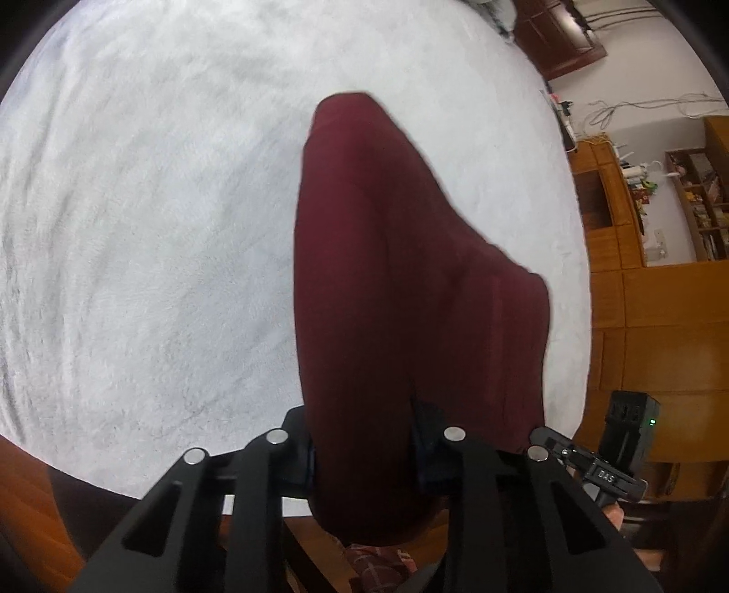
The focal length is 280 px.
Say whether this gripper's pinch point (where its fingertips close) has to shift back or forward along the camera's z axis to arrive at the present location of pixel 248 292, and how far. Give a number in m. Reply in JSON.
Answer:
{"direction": "forward", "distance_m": 0.027}

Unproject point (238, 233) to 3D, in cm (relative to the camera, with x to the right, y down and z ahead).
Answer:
(-7.5, -4.7, 15.4)

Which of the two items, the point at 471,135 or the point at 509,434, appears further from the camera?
the point at 471,135

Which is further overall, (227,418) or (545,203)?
(545,203)

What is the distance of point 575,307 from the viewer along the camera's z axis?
1.781 ft

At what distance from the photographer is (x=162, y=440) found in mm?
121

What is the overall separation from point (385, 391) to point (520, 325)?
0.20 meters

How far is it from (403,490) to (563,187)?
0.93 metres

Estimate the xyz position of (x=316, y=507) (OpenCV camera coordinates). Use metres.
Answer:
(-0.016, 0.068, 0.078)

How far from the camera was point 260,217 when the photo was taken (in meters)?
0.16

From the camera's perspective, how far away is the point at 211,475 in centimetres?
6.4

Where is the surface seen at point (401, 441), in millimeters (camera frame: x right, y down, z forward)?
(13, 44, 86)

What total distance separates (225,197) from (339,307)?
11.6cm

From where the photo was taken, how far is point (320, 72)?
199mm

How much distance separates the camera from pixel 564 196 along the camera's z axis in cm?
62.3

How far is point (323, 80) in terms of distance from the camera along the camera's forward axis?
0.20m

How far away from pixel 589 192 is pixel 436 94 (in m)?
2.15

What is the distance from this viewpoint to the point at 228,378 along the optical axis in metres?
0.15

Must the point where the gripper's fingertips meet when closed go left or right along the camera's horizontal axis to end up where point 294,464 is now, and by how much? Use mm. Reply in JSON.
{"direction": "left", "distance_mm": 20}

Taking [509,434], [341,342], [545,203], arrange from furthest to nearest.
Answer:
1. [545,203]
2. [509,434]
3. [341,342]

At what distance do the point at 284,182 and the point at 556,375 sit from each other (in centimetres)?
54.8

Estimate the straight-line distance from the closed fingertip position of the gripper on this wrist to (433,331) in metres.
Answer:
0.07

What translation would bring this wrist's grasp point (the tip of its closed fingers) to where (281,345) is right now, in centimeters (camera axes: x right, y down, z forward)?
(-5.0, -1.3, 3.8)

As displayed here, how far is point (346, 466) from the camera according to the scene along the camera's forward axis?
0.258 feet

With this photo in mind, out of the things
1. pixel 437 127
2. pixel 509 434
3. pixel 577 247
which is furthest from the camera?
pixel 577 247

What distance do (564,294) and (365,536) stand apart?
2.023 ft

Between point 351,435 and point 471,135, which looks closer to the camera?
point 351,435
